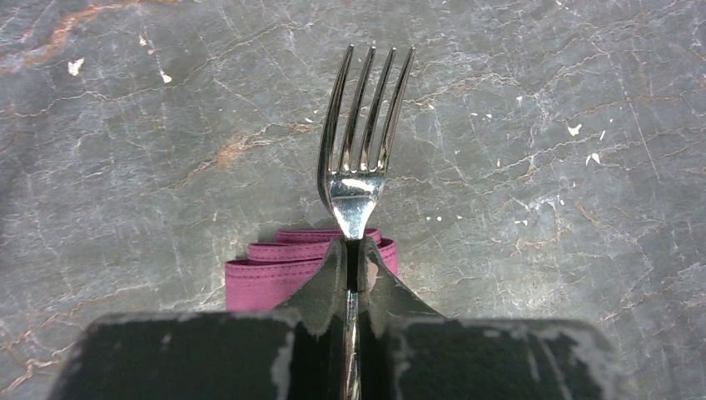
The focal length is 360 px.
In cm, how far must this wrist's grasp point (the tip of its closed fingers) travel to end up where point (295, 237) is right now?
6.6

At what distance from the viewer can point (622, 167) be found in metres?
0.25

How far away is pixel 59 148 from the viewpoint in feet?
0.64

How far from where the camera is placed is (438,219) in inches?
9.03

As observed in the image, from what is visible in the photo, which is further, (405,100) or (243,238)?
(405,100)

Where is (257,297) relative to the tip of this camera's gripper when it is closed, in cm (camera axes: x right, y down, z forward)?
(-5.0, 3.1, 3.6)

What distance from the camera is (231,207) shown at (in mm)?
209

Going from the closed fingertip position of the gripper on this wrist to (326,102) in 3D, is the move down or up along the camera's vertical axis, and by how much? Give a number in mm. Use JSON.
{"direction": "up", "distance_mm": 80}

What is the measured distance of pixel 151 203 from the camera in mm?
202

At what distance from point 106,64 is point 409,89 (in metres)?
0.18

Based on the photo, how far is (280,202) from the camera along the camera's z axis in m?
0.21

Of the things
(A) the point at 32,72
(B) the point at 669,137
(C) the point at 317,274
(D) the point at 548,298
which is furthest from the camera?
(B) the point at 669,137

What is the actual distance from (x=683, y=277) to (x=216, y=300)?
320 mm

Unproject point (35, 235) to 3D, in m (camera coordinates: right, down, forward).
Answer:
(-0.174, 0.018, 0.192)

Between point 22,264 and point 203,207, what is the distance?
3.80 inches

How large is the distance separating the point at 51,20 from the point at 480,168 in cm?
26.7

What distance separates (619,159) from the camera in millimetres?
254

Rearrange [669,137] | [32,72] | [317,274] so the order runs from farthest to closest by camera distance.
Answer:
1. [669,137]
2. [32,72]
3. [317,274]

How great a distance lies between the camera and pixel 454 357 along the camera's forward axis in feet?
0.10

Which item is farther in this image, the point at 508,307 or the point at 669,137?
the point at 669,137

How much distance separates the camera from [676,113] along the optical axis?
10.39 inches

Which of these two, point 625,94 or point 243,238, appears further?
point 625,94

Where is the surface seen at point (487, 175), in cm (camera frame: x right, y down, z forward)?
(8.5, -1.7, 23.7)

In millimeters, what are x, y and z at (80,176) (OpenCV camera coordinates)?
(-154, -14, 197)

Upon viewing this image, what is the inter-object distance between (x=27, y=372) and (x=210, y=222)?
0.12 meters

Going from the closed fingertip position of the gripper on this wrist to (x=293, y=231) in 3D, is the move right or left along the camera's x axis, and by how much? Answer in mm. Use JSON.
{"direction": "left", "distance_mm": 36}

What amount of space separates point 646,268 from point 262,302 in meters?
0.26
